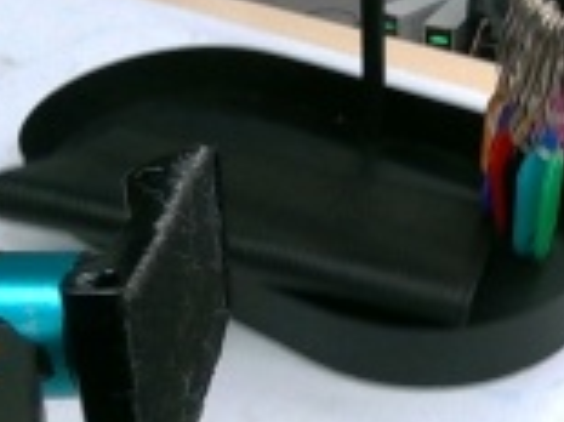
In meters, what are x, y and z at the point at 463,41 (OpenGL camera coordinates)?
(0.402, 0.371, -1.723)

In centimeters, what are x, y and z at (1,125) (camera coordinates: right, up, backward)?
(-15.9, 4.8, -47.5)

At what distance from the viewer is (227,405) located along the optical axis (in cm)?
28.1

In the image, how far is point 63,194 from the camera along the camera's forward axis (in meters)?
0.30

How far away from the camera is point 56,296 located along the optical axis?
0.284ft

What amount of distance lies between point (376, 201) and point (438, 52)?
0.710ft

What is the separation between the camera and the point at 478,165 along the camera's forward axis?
38.1 centimetres

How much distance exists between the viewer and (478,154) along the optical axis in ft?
1.25

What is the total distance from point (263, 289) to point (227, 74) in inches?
8.27

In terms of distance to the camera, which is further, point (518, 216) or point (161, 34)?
point (161, 34)

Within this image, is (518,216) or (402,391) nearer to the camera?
(402,391)

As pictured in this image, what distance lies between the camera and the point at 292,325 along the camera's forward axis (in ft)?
0.94

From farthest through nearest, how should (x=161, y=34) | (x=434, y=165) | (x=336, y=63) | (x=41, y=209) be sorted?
(x=161, y=34) → (x=336, y=63) → (x=434, y=165) → (x=41, y=209)

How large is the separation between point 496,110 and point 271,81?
17.7 cm

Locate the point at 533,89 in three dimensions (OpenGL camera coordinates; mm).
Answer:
(94, 46, -291)

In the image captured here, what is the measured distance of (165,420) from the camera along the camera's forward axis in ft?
0.28

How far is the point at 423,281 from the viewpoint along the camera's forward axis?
264 mm

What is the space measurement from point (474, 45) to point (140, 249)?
5.626 feet

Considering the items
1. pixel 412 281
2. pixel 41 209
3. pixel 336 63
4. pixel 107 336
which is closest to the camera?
pixel 107 336

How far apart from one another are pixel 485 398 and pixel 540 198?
0.08 m

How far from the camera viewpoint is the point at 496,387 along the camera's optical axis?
27.4 cm

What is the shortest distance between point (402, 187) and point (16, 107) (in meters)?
0.25

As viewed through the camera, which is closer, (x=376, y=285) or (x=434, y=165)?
(x=376, y=285)
